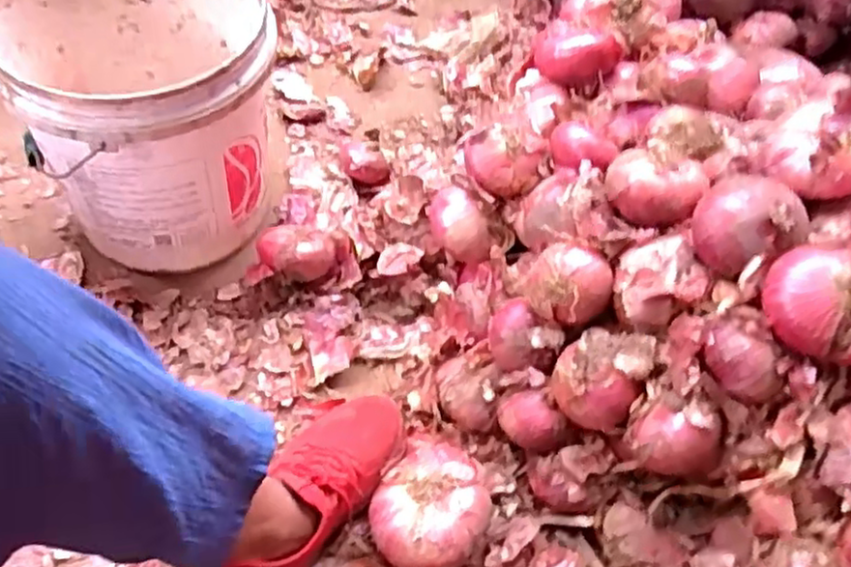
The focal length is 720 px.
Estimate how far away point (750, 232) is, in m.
0.532
